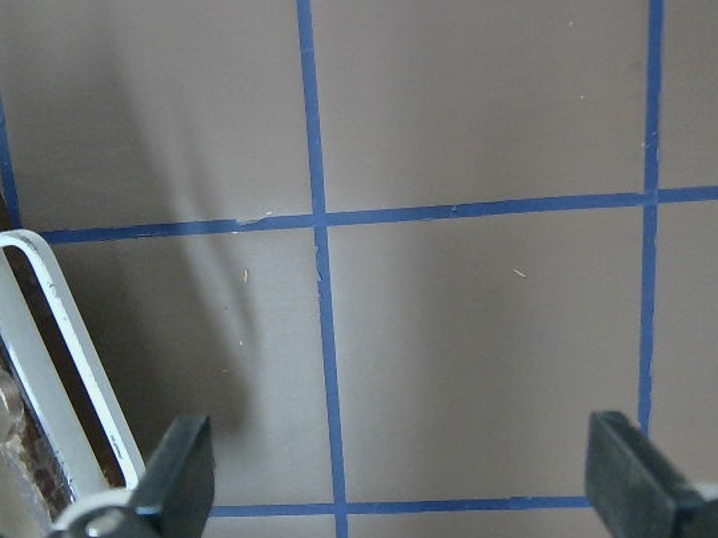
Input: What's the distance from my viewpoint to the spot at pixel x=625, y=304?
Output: 459 mm
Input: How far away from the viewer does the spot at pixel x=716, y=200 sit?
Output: 441 mm
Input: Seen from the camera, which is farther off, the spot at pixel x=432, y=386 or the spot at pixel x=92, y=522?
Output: the spot at pixel x=432, y=386
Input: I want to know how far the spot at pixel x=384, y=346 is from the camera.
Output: 477 mm
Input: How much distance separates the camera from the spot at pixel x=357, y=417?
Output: 488 mm
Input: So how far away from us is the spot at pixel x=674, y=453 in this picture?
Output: 477 mm
